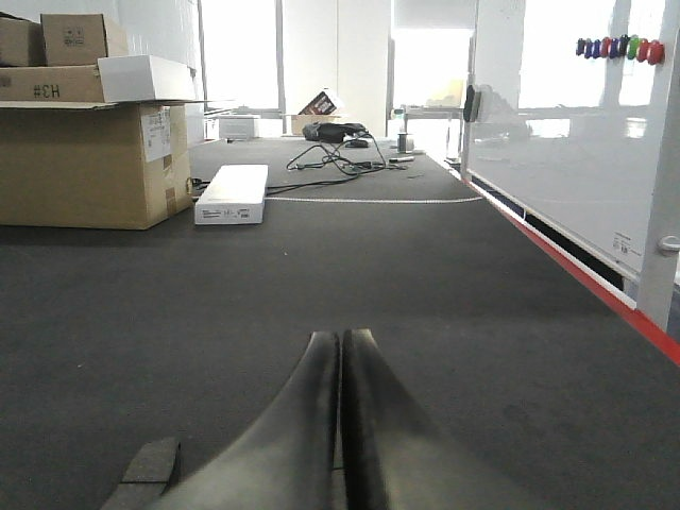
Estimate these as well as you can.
What's the camera's distance to the spot at pixel (x=60, y=285), in cm? Round it. Return JSON. Answer: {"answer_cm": 77}
Compare the depth of the spot at pixel (x=29, y=407) and the spot at pixel (x=534, y=269); which is closer to the camera? Return JSON. Answer: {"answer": "spot at pixel (x=29, y=407)"}
What is the distance between the camera and the spot at pixel (x=485, y=468), in cm? Round it. Return JSON. Answer: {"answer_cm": 7}
Camera distance of the spot at pixel (x=500, y=33), in cm? Round it. Return JSON. Answer: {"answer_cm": 141}
